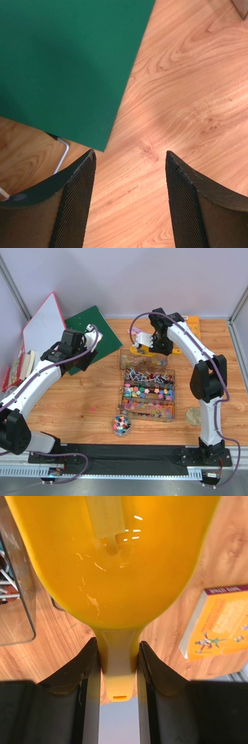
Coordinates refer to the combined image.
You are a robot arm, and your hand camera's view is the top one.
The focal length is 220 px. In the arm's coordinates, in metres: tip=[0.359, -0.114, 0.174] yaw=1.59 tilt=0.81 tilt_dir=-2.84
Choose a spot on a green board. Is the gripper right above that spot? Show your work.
Green board: at (26, 62)
Going straight down, the gripper lands at: (165, 128)
Error right in the image: about -0.182 m
Error up in the image: about 0.089 m
Image right, in the arm's axes = (cos(yaw), sin(yaw)) = (cos(1.59), sin(1.59)) = (-0.019, 1.000)
Image up, in the arm's axes = (-sin(yaw), cos(yaw)) = (-1.000, -0.019)
Move = error right * image right + error up * image up = -0.182 * (-0.019, 1.000) + 0.089 * (-1.000, -0.019) = (-0.086, -0.184) m
Target = tip + move = (0.359, -0.114) + (-0.086, -0.184) = (0.273, -0.298) m
Distance to move = sqrt((-0.086)^2 + (-0.184)^2) = 0.203 m
Lined up (within 0.02 m)? 0.203 >= 0.02, so no
